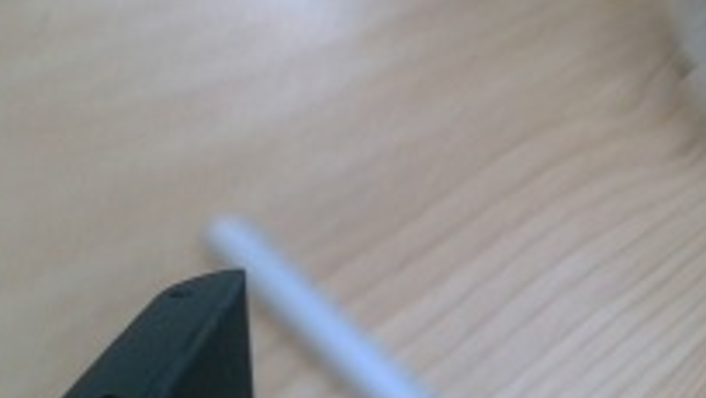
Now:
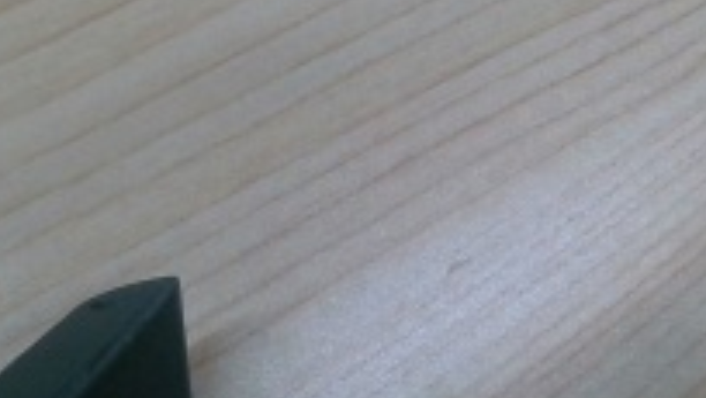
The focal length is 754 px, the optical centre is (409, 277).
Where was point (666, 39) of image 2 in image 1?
out of view
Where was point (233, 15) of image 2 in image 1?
out of view
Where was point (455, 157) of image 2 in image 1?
out of view
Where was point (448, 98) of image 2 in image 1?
out of view
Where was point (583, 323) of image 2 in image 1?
out of view
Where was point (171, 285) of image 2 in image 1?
on the gripper
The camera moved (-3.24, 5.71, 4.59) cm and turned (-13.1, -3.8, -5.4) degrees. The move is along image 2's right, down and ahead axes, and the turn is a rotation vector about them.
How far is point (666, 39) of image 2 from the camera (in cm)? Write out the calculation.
Match in image 1: out of view, so can't triangulate
Depth: about 13.7 cm
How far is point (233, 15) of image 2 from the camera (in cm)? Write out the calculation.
Match in image 1: out of view, so can't triangulate
Depth: about 13.2 cm
